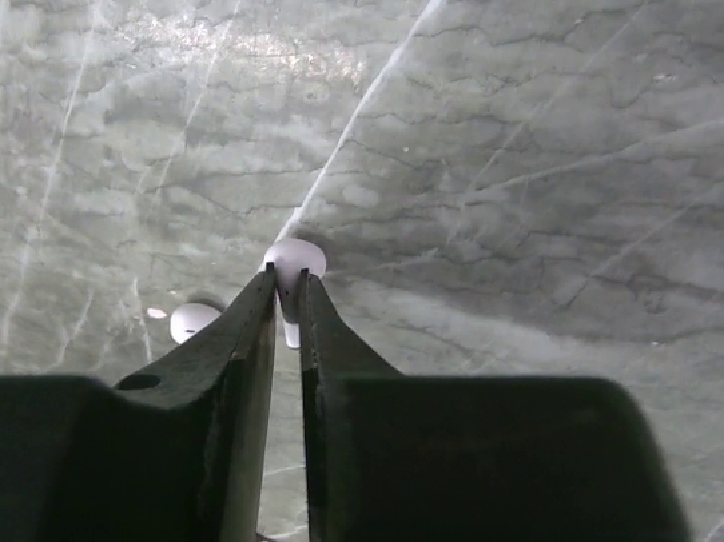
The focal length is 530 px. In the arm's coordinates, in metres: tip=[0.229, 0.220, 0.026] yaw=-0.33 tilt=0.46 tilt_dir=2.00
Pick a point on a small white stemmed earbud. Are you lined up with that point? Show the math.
Small white stemmed earbud: pixel (294, 259)
Where the gripper would land: (300, 262)
Error right in the image: about -0.002 m
Error up in the image: about 0.000 m
Image right, in the arm's axes = (cos(yaw), sin(yaw)) = (cos(-0.33), sin(-0.33)) = (0.946, -0.324)
Image up, in the arm's axes = (-sin(yaw), cos(yaw)) = (0.324, 0.946)
Move = error right * image right + error up * image up = -0.002 * (0.946, -0.324) + 0.000 * (0.324, 0.946) = (-0.002, 0.001) m
New position = tip + move = (0.229, 0.220) + (-0.002, 0.001) = (0.227, 0.221) m
Distance to move = sqrt((-0.002)^2 + 0.001^2) = 0.002 m
Lined up (within 0.02 m)? 0.002 < 0.02, so yes
